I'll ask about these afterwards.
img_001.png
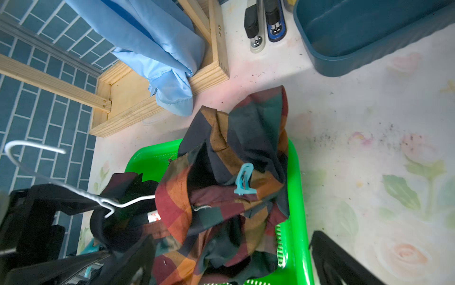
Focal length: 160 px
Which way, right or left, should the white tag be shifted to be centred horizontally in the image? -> right
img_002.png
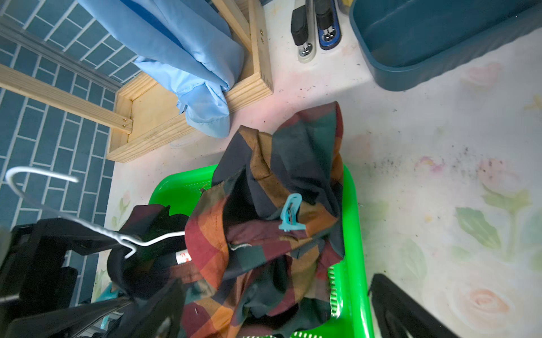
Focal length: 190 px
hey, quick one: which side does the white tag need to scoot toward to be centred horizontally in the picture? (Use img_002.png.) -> right
